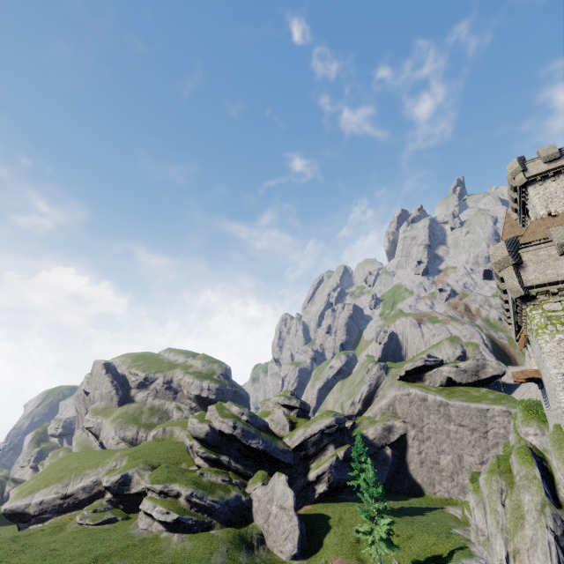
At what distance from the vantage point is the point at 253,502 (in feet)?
137

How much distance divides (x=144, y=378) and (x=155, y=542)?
44.0 m

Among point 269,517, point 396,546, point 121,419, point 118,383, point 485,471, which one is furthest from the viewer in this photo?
point 118,383

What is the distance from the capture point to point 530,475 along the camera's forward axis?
16.3m

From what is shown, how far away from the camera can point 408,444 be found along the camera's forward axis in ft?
179

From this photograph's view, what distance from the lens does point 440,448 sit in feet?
163

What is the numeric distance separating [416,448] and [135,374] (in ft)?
222

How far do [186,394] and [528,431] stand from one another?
65946 mm

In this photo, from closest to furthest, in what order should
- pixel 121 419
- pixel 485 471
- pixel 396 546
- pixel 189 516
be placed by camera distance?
1. pixel 485 471
2. pixel 396 546
3. pixel 189 516
4. pixel 121 419

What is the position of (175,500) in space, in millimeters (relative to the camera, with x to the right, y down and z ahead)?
(-14439, 29776, 38344)

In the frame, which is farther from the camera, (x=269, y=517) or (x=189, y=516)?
(x=269, y=517)

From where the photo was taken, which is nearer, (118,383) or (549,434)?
(549,434)

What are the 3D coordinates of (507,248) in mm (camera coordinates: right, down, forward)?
(15233, -2236, 19078)

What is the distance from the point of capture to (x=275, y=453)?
4675cm

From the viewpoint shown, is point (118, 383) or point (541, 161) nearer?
point (541, 161)

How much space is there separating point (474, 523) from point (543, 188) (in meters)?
34.1

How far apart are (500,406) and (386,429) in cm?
2002

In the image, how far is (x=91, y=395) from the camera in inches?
2879

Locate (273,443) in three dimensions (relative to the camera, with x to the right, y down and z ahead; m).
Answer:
(-1.42, 27.40, 47.78)

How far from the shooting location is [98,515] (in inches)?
1535

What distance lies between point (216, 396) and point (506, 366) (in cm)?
6777

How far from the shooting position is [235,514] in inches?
1586

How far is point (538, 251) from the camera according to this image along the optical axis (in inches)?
727
